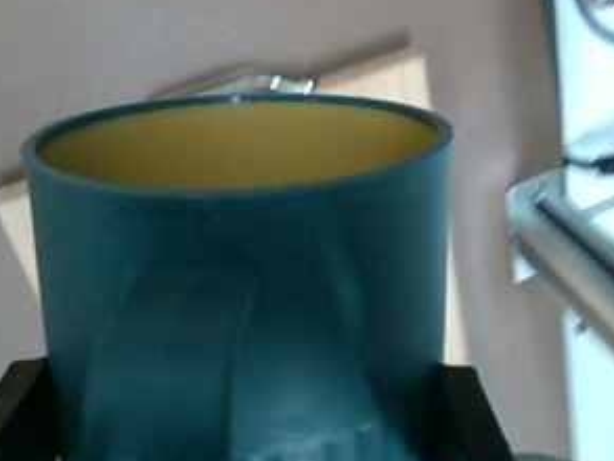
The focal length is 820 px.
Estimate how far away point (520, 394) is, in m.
0.625
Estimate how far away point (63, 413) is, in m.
0.138
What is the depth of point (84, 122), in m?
0.163
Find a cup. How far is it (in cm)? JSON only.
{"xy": [237, 340], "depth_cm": 11.1}
